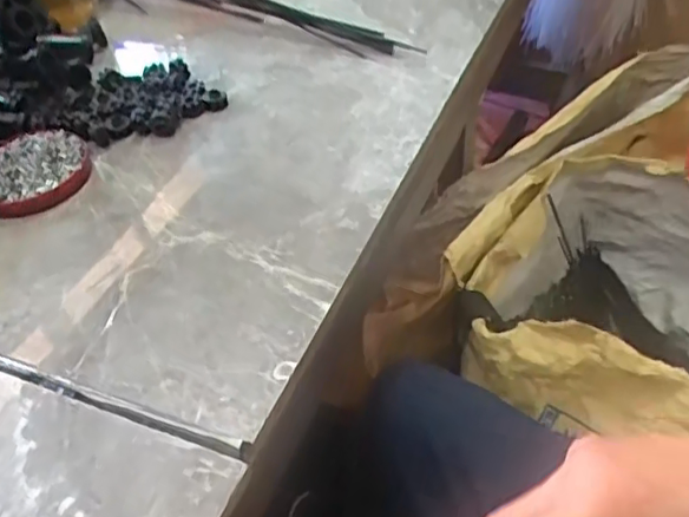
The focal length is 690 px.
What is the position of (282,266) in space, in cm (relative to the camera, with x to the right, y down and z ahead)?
(-3.7, 0.5, 41.1)

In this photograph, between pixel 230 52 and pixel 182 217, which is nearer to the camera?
pixel 182 217

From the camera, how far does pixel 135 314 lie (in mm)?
398

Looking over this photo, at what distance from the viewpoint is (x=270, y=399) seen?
0.348 m

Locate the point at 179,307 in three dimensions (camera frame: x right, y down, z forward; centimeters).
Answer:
(-9.5, 2.8, 40.0)

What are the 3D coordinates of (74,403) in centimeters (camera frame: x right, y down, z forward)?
(-13.8, 7.4, 35.8)

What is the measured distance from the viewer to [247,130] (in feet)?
1.677

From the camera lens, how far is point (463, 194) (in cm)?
65.6

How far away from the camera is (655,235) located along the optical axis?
72.3 centimetres

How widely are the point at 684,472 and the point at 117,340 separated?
0.940 feet

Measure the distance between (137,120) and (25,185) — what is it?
0.090m

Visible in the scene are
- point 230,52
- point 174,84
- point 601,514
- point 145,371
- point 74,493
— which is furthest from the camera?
point 230,52

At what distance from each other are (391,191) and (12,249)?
0.245m

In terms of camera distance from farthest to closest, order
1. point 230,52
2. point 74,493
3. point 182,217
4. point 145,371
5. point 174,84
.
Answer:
point 230,52 > point 174,84 > point 182,217 > point 145,371 > point 74,493

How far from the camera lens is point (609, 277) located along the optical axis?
0.771m

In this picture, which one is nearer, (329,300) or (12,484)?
(12,484)

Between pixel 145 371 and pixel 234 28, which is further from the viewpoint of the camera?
pixel 234 28

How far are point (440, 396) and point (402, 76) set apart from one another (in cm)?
24.9

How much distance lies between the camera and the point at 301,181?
45.6cm

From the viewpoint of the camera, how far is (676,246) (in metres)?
0.713

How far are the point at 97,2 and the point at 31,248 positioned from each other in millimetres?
321

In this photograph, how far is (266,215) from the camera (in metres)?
0.437

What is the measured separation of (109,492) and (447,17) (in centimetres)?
44.1
